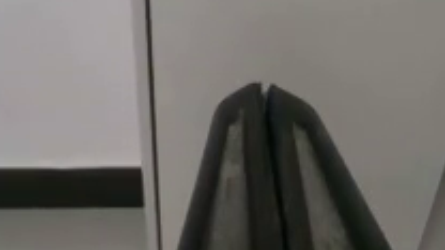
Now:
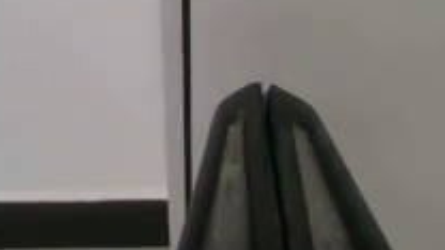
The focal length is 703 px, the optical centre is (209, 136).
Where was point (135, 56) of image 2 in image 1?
[128, 51]
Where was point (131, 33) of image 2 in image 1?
[125, 32]
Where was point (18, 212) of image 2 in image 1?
[33, 176]
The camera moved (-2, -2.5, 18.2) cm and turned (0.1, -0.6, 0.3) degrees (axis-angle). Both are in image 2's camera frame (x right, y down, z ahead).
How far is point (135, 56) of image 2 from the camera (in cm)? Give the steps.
Match in image 1: (128, 51)
Lens distortion: small
With the camera's turn undone = (128, 51) rotated by (-0.1, 0.6, -0.3) degrees = (135, 53)
Disparity in y = 53 - 56 = -3 px, too small to triangulate
Depth ≈ 62.1 cm
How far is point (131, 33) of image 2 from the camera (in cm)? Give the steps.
Match in image 1: (125, 32)
Lens distortion: small
With the camera's turn undone = (125, 32) rotated by (-0.1, 0.6, -0.3) degrees = (132, 34)
Disparity in x = 132 - 131 = 1 px, too small to triangulate
Depth ≈ 60.5 cm
